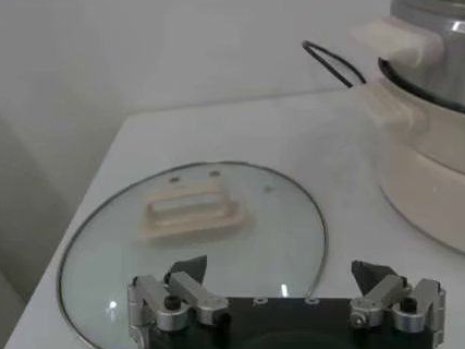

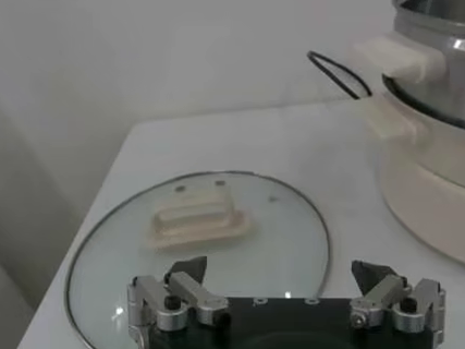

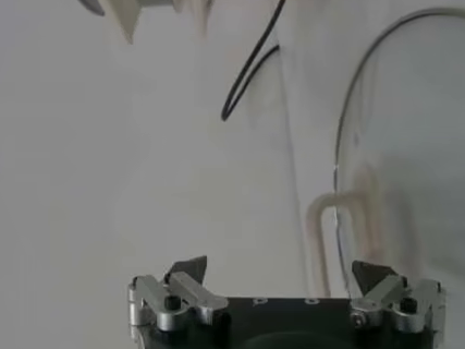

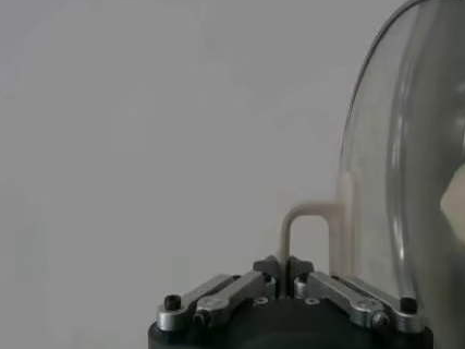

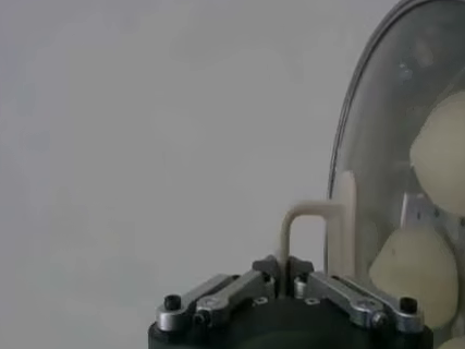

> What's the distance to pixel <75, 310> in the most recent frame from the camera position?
0.483 meters
